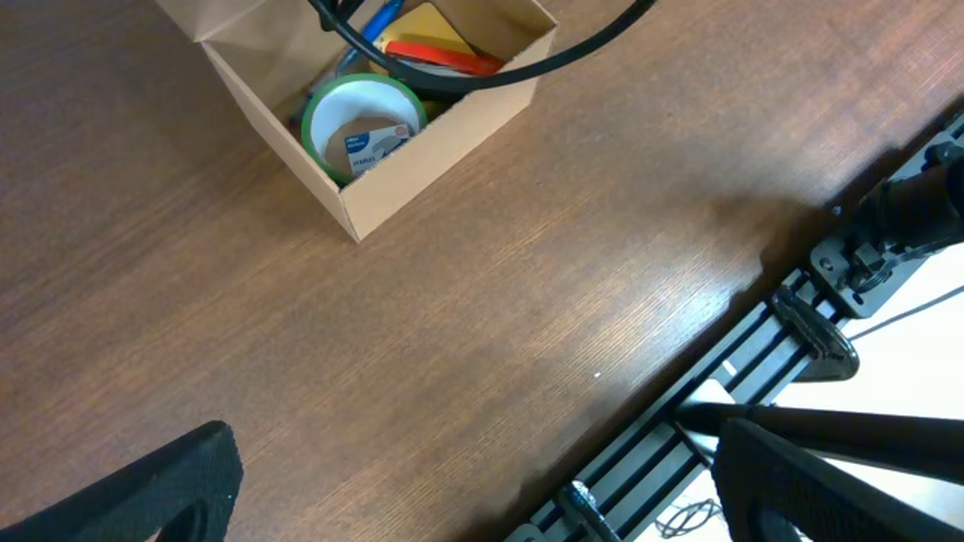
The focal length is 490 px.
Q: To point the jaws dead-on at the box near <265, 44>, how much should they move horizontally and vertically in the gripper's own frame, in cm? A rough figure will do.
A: 15 centimeters left, 7 centimeters up
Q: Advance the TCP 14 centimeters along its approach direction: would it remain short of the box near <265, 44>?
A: yes
